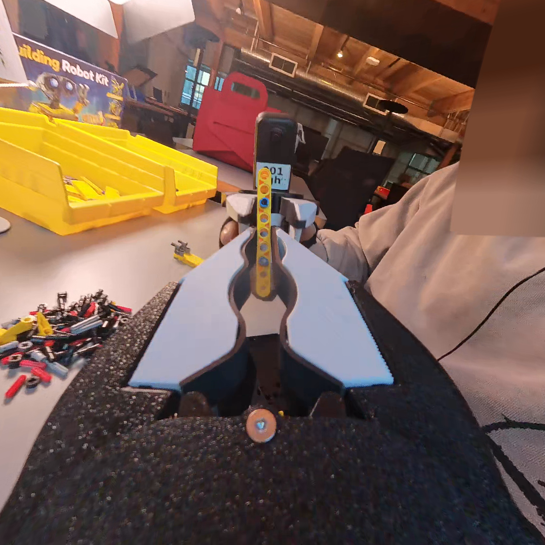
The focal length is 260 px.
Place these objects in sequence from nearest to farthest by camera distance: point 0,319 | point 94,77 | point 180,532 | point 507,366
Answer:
point 180,532, point 507,366, point 0,319, point 94,77

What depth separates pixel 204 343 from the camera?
0.074 meters

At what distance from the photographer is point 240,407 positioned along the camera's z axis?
231 mm

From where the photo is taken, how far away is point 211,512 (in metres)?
0.044

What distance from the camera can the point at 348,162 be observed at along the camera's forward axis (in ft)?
4.527

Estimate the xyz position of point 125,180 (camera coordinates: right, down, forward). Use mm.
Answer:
(-293, -184, 509)

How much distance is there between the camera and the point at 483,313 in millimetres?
225

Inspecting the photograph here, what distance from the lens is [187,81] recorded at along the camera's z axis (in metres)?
4.445

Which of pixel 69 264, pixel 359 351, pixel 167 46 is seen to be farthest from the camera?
pixel 167 46

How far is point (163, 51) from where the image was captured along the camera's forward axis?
397.7 centimetres

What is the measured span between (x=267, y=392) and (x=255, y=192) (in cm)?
19.1

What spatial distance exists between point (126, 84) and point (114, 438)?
83.4 cm

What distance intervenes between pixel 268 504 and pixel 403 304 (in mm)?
305

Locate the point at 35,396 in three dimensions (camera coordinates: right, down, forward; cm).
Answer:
(-16.7, 8.7, 18.8)

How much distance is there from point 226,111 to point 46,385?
3.532ft

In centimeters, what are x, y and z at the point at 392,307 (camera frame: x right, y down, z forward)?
(14.4, 4.1, 32.4)

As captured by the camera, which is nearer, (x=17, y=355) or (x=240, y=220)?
(x=240, y=220)

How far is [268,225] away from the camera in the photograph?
0.139 m

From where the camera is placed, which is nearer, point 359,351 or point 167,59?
point 359,351

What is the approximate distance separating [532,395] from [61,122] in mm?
772

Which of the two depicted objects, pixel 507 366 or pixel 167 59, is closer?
pixel 507 366

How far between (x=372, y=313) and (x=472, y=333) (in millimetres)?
201

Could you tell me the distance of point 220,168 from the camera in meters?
0.952
